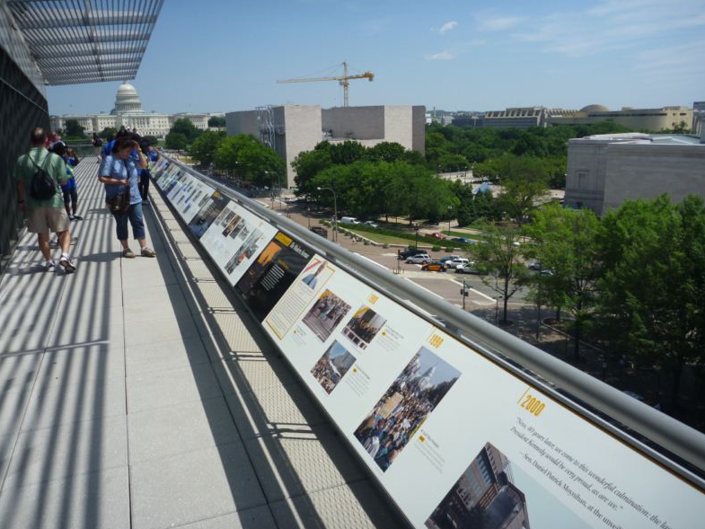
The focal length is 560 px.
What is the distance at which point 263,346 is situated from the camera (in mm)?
4222

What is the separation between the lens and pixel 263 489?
262 cm

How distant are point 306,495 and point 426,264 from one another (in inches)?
1745

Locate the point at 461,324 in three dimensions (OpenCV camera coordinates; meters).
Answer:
(0.43, 0.24, 2.23)

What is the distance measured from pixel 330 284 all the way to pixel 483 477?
1.69 m

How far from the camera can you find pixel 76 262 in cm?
720

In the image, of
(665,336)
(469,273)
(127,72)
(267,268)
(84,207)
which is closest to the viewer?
(267,268)

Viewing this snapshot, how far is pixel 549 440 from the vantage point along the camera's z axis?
164 centimetres

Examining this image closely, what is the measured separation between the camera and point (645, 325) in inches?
894

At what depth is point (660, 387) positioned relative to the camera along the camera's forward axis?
2644 cm

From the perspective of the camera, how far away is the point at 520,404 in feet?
5.87

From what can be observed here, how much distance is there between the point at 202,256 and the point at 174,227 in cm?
247

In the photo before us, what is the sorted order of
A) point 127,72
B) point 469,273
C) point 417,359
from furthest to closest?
point 469,273 → point 127,72 → point 417,359

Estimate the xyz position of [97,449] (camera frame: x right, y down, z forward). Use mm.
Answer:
(-1339, 971, 2949)

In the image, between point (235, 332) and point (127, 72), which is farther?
point (127, 72)

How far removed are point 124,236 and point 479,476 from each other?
658 cm

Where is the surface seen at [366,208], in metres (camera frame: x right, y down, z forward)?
(1.76, -6.87, 69.52)

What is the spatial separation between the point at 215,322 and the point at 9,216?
18.9 ft

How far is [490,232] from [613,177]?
19.0 m

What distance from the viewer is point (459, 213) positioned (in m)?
71.6

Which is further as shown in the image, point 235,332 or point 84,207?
point 84,207

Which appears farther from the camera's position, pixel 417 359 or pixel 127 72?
pixel 127 72

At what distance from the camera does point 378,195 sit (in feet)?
224
